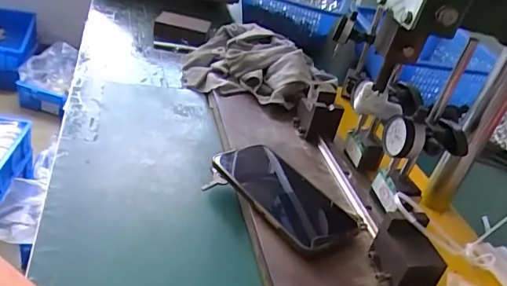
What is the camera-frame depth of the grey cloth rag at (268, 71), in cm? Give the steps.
Opposite edges: (186, 55), (337, 85)
Physical size parallel to the image plane ~ 23.9 cm
Apparent size = sqrt((337 - 186)**2 + (85 - 55)**2) = 154 px
Focal length ~ 460 px
Distance = focal length * physical size / apparent size = 460 * 23.9 / 154 = 71.4 cm
